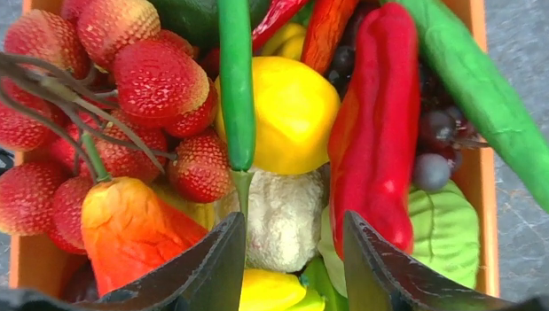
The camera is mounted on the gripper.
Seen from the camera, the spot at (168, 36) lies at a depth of 21.3 cm.
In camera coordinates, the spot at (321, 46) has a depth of 26.2 cm.
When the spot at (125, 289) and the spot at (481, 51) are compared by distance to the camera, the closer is the spot at (125, 289).
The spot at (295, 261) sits 24.5 cm from the camera.
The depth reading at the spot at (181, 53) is 17.0 cm.
